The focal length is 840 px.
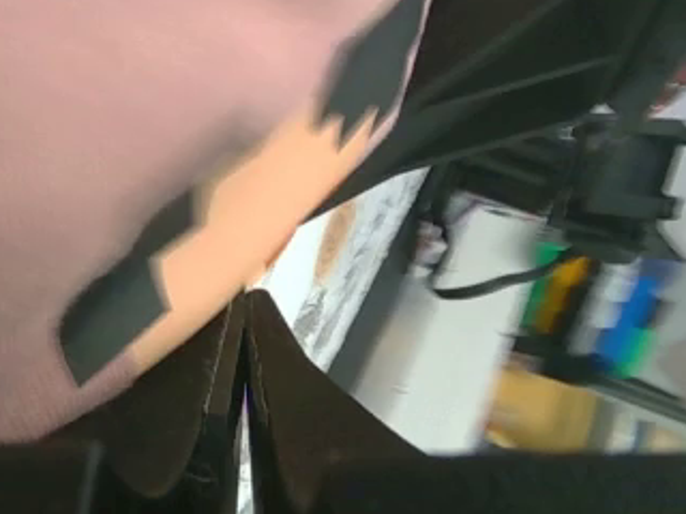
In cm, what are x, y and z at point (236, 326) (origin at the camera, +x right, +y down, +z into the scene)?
(-1.5, 1.0, 11.8)

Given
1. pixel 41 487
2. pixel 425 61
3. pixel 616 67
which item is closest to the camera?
pixel 41 487

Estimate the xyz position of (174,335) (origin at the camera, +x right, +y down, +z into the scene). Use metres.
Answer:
(-0.021, 0.010, 0.103)

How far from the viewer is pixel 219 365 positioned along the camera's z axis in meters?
0.10

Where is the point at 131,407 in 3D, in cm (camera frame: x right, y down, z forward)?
(-2.2, 1.6, 8.8)

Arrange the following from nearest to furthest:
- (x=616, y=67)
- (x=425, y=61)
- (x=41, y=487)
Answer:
(x=41, y=487) → (x=425, y=61) → (x=616, y=67)

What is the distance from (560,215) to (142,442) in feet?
1.61

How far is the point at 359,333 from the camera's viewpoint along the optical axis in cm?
45.3

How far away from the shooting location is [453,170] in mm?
554

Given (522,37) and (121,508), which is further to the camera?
(522,37)

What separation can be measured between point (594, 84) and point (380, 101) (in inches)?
3.59

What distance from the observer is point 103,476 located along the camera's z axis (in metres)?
0.04

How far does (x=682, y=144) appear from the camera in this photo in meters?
0.51

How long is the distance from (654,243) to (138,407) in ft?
1.56

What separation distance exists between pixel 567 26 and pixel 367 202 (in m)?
0.16

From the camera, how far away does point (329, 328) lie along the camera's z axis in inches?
14.08

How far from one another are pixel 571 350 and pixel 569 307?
0.17 metres

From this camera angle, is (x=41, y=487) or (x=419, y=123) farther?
(x=419, y=123)

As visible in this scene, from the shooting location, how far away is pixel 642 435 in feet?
9.69

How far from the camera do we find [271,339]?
0.11 metres

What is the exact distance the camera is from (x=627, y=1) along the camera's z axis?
176 mm
